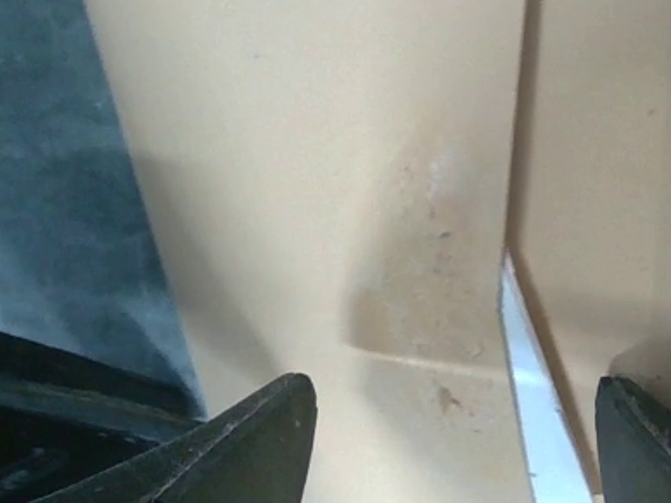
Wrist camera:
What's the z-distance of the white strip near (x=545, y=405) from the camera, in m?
Approximately 0.149 m.
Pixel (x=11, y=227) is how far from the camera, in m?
Approximately 0.209 m.
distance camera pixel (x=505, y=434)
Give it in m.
Approximately 0.157 m.
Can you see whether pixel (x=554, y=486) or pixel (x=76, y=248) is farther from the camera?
Pixel (x=76, y=248).
